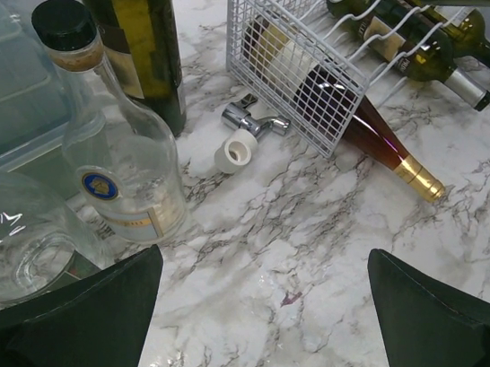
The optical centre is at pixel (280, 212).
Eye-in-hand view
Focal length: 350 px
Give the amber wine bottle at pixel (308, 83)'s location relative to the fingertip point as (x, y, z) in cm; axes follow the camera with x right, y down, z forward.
(4.1, -17.8, 28.3)

